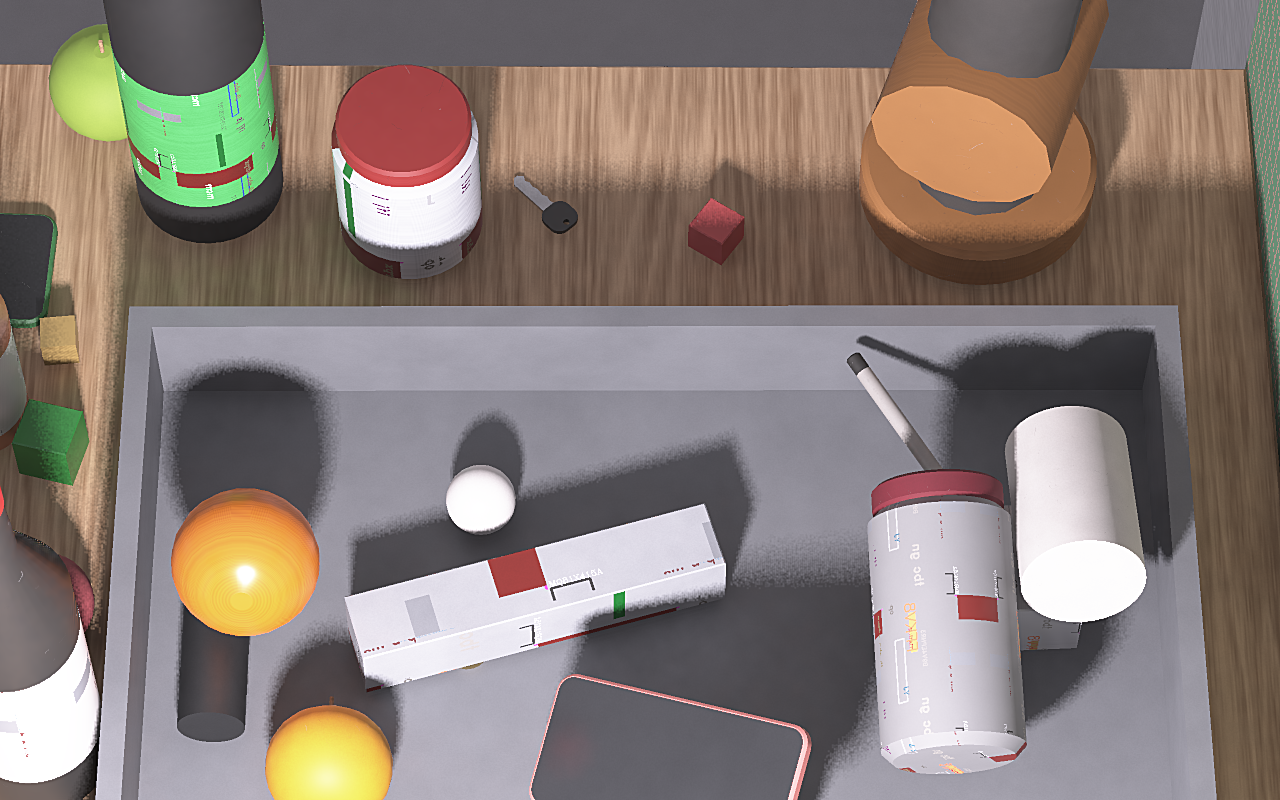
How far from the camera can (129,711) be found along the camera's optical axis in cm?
230.0

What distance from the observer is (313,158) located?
2.560 metres

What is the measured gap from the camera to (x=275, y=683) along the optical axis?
2.377 m

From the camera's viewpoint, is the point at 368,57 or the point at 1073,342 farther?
the point at 368,57

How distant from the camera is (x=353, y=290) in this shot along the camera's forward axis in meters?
2.512

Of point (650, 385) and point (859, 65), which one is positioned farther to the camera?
point (859, 65)

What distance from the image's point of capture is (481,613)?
234.8cm

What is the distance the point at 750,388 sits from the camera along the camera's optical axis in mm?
2472

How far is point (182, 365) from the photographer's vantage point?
244.8cm

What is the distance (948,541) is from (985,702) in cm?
9.0

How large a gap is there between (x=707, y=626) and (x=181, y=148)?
1.348 ft

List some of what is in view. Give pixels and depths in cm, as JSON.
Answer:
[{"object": "mug", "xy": [1074, 514], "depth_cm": 228.5}, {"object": "block", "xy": [716, 231], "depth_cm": 250.5}]

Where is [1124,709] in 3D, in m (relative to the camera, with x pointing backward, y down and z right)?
(-2.369, 0.174, 0.272)

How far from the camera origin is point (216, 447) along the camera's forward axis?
8.051 ft

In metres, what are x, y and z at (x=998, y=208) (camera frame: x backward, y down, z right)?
(-2.495, -0.113, 0.212)

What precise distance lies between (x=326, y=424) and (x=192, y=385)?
8.2cm

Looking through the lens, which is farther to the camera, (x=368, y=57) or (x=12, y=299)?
(x=368, y=57)

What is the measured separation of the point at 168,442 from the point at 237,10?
0.267 m
